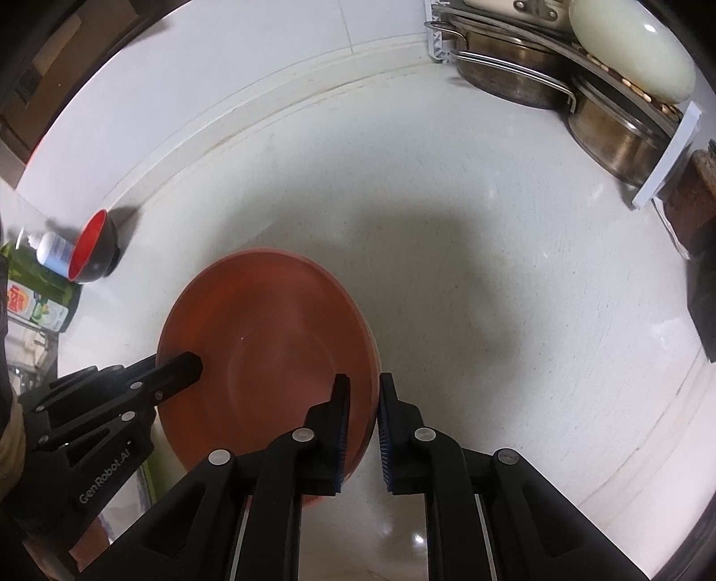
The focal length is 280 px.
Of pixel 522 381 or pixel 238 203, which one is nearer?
pixel 522 381

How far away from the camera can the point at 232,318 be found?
14.4cm

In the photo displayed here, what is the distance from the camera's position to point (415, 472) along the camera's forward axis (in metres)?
0.064

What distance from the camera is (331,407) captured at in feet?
0.285

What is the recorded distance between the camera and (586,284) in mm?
164

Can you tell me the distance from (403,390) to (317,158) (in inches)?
9.39

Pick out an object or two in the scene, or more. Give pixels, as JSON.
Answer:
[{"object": "green soap bottle", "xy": [36, 295]}]

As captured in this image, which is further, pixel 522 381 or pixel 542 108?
pixel 542 108

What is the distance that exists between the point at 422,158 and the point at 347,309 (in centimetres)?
19.6

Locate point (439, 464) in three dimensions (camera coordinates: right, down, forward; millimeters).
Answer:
(20, 41, 61)

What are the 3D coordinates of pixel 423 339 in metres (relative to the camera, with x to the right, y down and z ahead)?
(0.040, 0.022, 0.176)

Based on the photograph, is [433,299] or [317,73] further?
[317,73]

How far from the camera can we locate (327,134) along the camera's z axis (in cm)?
27.2

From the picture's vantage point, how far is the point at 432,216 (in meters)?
0.208

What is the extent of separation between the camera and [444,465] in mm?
60

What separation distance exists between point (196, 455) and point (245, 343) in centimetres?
7.1

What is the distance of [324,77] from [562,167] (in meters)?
0.335

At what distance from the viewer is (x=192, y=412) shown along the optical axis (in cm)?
12.1
